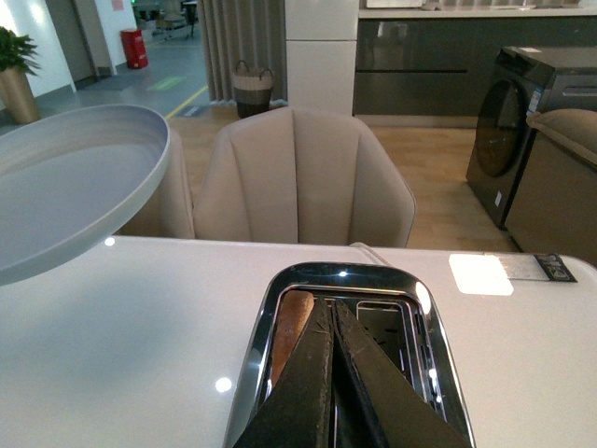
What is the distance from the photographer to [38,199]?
0.309 m

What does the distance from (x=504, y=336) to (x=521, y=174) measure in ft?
5.450

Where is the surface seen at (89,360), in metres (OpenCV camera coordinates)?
(-0.289, 0.183, 0.508)

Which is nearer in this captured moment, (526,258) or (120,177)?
(120,177)

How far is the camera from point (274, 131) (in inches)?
33.50

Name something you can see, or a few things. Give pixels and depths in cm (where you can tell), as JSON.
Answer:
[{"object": "bread", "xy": [292, 328], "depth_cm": 27.9}, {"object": "silver toaster", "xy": [345, 279], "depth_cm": 34.0}, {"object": "beige chair", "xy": [302, 178], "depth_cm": 88.5}, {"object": "dark appliance", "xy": [522, 121]}]

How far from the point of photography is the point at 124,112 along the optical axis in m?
0.340

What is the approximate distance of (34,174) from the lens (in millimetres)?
334

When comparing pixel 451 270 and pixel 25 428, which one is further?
pixel 451 270

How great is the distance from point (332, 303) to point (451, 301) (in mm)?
561

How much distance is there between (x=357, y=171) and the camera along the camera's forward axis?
87.6cm

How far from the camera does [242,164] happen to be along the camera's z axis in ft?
2.751

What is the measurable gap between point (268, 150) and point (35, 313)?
0.537 m

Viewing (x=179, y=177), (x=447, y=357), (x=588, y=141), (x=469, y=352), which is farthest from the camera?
(x=588, y=141)

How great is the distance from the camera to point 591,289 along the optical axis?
2.007ft

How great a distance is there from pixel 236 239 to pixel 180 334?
33.6 centimetres

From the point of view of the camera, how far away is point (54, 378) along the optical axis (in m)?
0.486

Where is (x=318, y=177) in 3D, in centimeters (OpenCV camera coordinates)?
(4.8, -11.9, 88.3)
